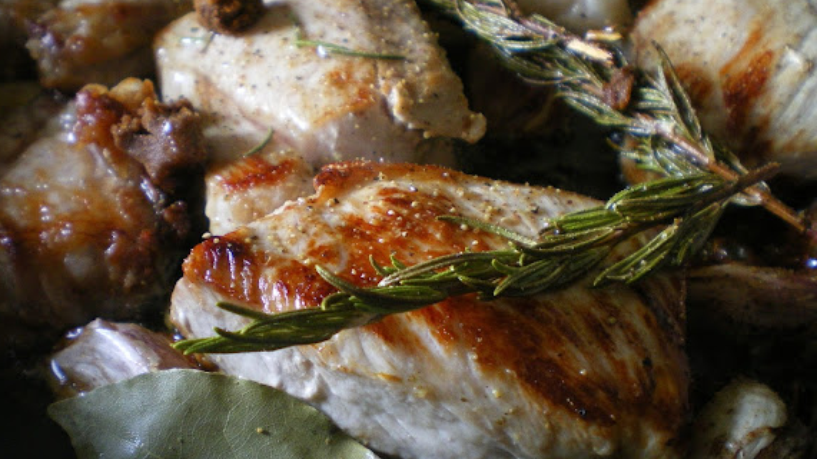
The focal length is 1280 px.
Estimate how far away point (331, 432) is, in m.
0.224
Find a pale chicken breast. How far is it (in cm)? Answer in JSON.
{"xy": [454, 346], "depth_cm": 21.5}
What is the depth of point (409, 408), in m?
0.220
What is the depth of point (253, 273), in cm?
22.2
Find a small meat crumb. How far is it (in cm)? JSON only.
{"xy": [229, 6], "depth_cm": 27.2}
